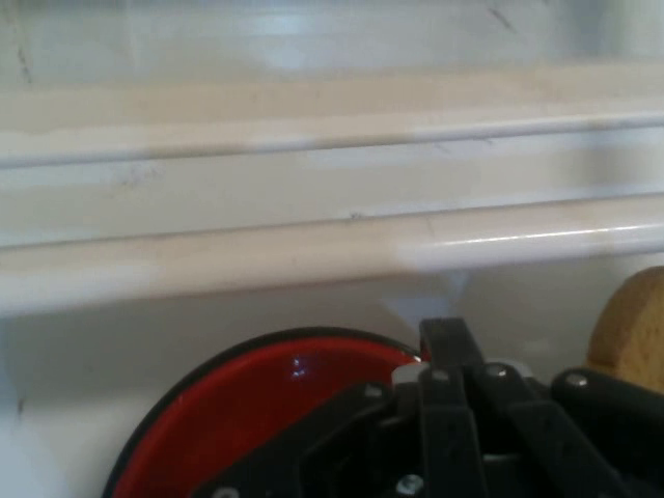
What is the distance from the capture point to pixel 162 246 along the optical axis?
0.182 m

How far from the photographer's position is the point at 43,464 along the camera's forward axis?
268 mm

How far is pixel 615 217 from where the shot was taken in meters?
0.208

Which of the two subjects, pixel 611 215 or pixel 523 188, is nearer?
pixel 611 215

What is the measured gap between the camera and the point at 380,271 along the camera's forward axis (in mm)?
189

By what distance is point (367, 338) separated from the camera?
0.784 ft

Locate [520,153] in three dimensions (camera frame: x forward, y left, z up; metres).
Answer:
(0.352, -0.105, 0.053)

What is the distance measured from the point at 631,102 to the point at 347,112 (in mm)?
85

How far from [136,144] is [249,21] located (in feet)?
0.748

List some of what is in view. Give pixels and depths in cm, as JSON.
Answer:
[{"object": "bread", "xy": [633, 323], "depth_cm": 22.5}, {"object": "red plate", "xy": [260, 416], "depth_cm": 24.9}]

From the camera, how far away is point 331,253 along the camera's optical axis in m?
0.186

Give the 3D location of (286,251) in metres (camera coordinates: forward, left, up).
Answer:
(0.186, 0.014, -0.001)

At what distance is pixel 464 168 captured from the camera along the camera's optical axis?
34.4cm

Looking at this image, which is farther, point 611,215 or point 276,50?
point 276,50

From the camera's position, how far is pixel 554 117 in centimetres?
17.9

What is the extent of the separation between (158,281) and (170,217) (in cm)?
14.5

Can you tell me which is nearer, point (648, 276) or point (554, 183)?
point (648, 276)

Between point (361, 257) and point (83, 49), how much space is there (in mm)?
241
